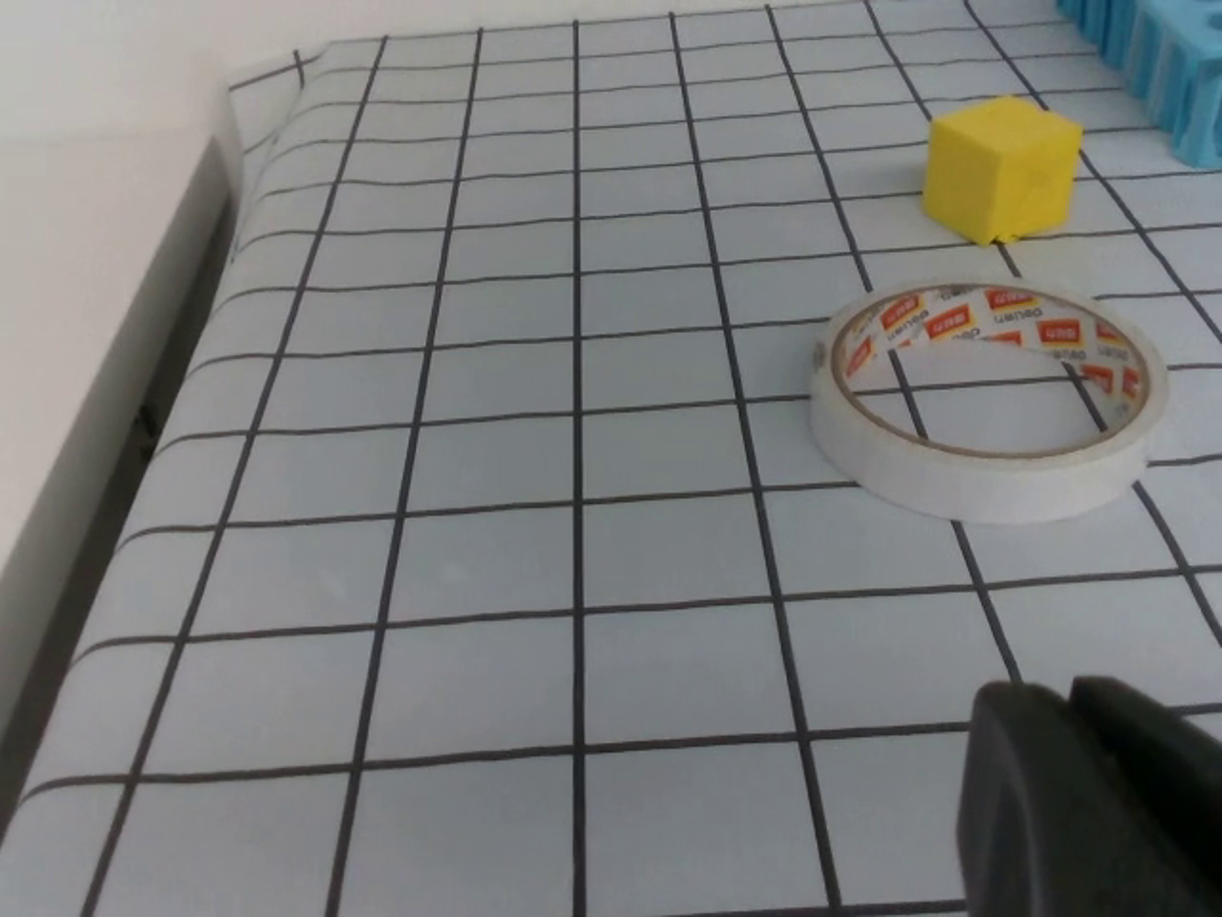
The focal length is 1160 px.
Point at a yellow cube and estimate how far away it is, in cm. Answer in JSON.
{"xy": [1001, 169], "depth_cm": 38.8}
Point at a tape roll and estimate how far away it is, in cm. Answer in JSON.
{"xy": [984, 398], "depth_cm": 34.2}
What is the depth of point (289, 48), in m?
0.622
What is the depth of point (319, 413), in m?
0.358
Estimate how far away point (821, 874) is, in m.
0.229
